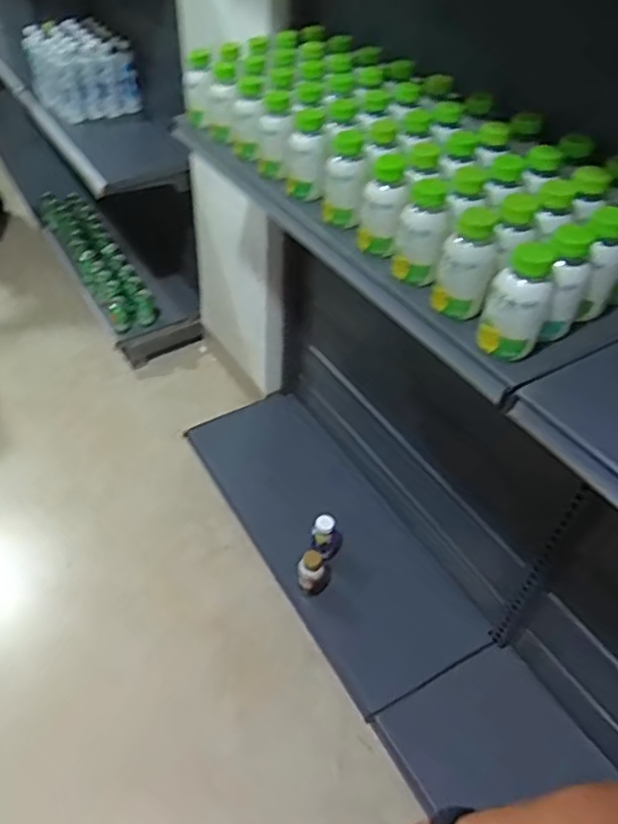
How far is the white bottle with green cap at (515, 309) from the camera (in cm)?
68.8
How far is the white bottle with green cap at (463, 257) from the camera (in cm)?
74.0
